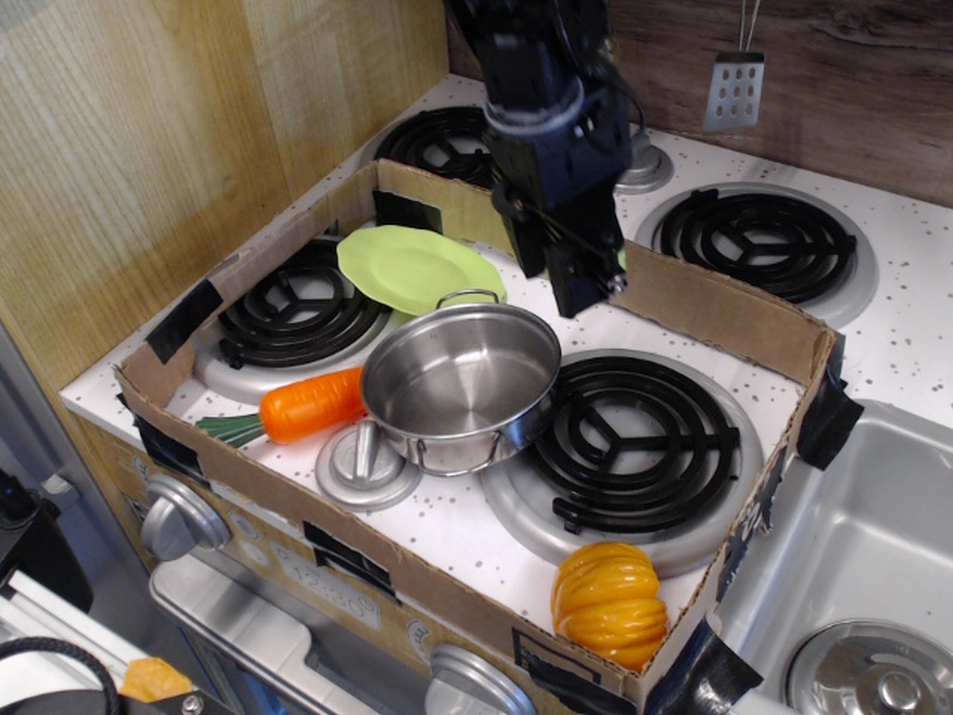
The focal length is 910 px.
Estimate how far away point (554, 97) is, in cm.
34.1
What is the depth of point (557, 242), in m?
0.387
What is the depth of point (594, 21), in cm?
33.7
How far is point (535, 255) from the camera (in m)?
0.442
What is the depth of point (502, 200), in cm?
41.3
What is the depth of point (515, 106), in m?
0.348
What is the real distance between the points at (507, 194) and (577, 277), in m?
0.053
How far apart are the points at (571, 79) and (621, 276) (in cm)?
8.1
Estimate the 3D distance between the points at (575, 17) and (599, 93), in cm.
3.6
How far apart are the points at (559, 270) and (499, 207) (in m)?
0.052
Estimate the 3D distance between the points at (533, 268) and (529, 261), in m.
0.007
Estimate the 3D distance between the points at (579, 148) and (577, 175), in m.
0.013
